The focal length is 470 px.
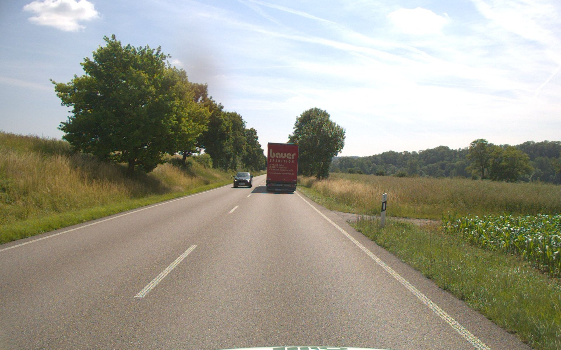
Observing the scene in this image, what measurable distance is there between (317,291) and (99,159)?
29.1 meters

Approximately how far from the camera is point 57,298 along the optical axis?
18.7ft

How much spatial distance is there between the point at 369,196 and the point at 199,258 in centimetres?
1731

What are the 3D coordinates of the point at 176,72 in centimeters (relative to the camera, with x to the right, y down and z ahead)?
(-801, -703, 3489)

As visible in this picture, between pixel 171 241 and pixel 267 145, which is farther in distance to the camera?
pixel 267 145

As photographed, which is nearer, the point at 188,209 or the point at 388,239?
the point at 388,239

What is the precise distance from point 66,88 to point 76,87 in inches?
55.0

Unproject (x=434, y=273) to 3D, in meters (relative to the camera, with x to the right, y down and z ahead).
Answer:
(2.27, 1.48, 7.20)

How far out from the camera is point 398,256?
896 centimetres

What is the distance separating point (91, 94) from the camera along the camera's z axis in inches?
1161

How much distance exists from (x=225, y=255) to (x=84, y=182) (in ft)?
56.9

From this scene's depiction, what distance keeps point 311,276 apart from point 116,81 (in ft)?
83.8

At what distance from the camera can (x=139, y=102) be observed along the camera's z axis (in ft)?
91.4

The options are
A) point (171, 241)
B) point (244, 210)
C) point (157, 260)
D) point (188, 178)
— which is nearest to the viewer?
point (157, 260)

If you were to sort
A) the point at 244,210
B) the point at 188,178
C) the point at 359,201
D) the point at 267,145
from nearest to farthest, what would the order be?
1. the point at 244,210
2. the point at 359,201
3. the point at 267,145
4. the point at 188,178

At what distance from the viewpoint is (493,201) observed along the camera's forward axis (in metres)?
22.7

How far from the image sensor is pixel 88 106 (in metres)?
31.1

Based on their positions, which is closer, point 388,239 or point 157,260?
point 157,260

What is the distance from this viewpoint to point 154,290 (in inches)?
246

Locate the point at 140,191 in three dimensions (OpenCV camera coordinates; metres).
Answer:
(-8.26, 1.05, 26.89)

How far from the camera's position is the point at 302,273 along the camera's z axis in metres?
7.22

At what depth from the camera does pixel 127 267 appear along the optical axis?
25.2 ft

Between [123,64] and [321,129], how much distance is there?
119 feet
